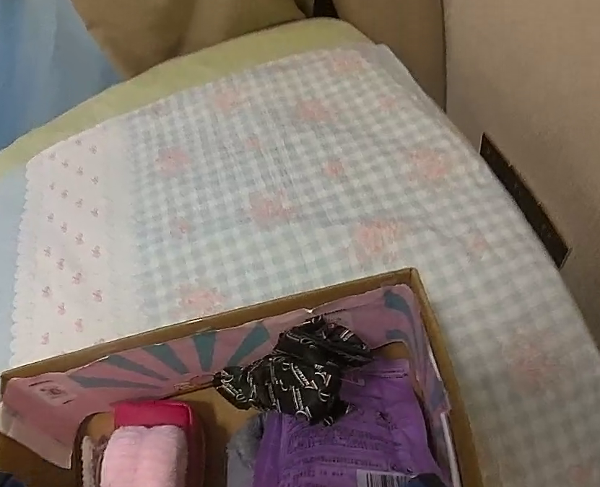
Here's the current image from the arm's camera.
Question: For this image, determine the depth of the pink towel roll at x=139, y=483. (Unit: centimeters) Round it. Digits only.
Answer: 22

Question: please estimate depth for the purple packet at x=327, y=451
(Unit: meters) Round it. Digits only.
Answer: 0.21

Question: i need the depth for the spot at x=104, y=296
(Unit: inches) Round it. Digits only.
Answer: 16

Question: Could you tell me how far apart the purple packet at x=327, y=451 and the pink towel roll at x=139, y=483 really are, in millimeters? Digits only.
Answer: 112

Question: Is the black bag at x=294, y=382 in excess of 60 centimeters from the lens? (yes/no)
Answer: No

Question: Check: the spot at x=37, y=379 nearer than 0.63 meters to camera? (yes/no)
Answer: Yes

